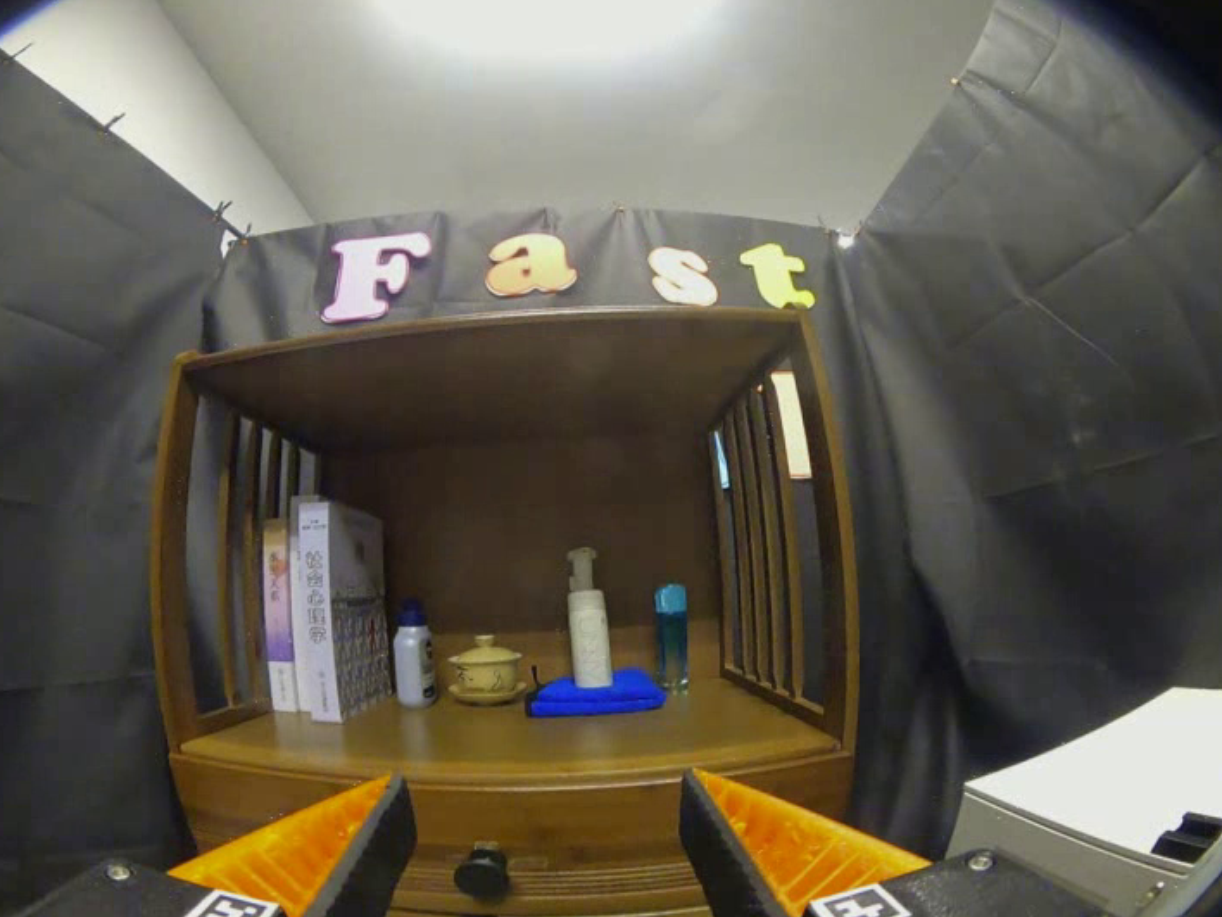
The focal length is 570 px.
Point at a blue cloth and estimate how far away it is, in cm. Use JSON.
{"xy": [632, 696], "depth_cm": 54.1}
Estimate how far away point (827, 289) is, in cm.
132.6
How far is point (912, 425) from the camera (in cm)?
109.5
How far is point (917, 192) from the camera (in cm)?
86.0
